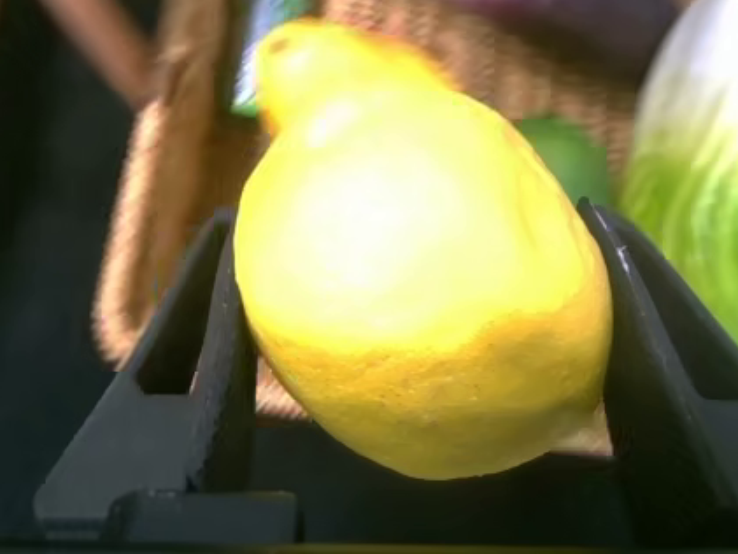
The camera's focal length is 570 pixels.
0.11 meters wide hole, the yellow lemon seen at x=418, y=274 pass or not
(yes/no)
Yes

